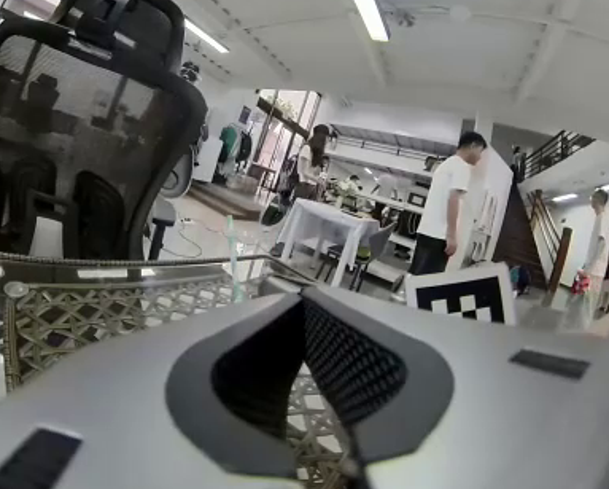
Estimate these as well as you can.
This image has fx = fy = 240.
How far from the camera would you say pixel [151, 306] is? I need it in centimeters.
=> around 34.2 centimeters
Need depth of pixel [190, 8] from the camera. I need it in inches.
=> around 81.5 inches
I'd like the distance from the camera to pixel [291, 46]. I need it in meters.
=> around 2.829 meters
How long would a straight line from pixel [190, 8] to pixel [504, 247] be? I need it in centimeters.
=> around 736.1 centimeters
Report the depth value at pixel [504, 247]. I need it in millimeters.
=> around 4518 millimeters
